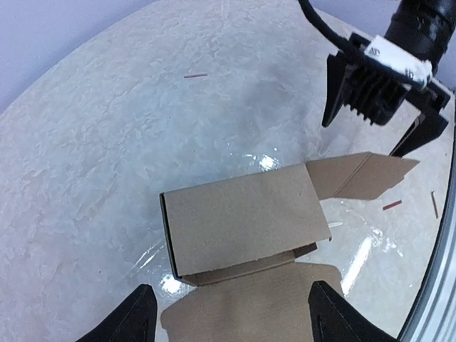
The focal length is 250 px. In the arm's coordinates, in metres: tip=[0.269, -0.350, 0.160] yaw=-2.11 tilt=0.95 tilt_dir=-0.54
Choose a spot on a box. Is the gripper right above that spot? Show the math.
Box: pixel (236, 231)
Going straight down, the gripper lands at: (231, 295)
Offset right in the image ≈ 0.004 m
Offset up in the image ≈ 0.041 m
Image right, in the arm's axes = (cos(yaw), sin(yaw)) = (cos(-2.11), sin(-2.11)) = (-0.513, -0.858)
Image up, in the arm's axes = (-sin(yaw), cos(yaw)) = (0.858, -0.513)
Move = offset right × image right + offset up × image up = 0.004 × (-0.513, -0.858) + 0.041 × (0.858, -0.513) = (0.033, -0.024) m
New position = tip + move = (0.269, -0.350) + (0.033, -0.024) = (0.302, -0.374) m
Length of the move = √(0.033² + (-0.024)²) = 0.041 m
Lined up (within 0.02 m)? 0.041 ≥ 0.02, so no
